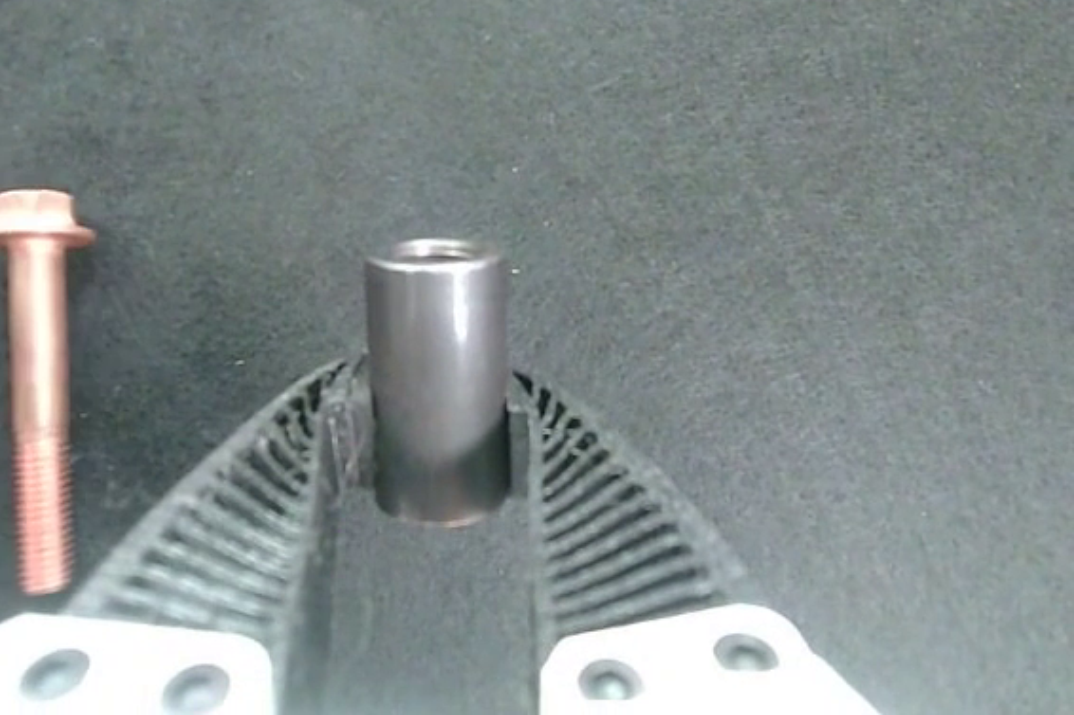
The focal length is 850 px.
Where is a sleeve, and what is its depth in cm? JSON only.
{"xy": [439, 327], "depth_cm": 11.5}
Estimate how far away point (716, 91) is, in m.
0.197
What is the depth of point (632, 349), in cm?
18.1
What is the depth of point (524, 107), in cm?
19.3
